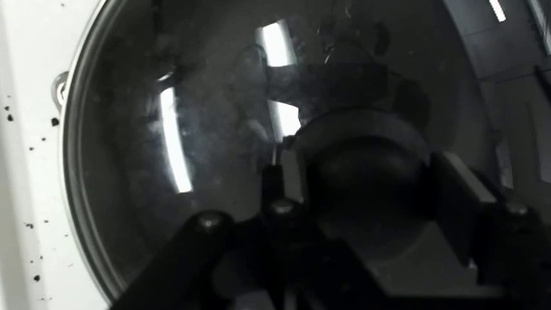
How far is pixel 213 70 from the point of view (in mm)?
201

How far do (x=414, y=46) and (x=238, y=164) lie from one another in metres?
0.09

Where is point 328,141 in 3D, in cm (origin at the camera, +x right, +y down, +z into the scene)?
(1.7, -0.5, 15.6)

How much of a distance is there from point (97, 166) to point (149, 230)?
0.04 m

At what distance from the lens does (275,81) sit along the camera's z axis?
0.20 m

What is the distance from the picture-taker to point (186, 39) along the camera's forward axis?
201 millimetres

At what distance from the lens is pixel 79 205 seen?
20.5 centimetres

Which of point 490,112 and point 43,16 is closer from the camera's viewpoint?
point 490,112

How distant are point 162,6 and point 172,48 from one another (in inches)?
0.71

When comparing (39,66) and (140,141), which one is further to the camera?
(39,66)

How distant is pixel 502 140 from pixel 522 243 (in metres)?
0.11

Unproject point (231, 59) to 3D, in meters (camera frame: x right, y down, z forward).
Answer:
(-0.019, -0.040, 0.199)

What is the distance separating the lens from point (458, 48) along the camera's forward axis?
199 millimetres

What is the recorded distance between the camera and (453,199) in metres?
0.15

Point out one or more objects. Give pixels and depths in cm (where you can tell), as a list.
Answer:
- dark knob (365, 180): 15.0 cm
- glass lid (330, 47)

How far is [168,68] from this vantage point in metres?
0.20

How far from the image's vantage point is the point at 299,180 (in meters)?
0.14

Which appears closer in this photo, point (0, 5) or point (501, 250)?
point (501, 250)
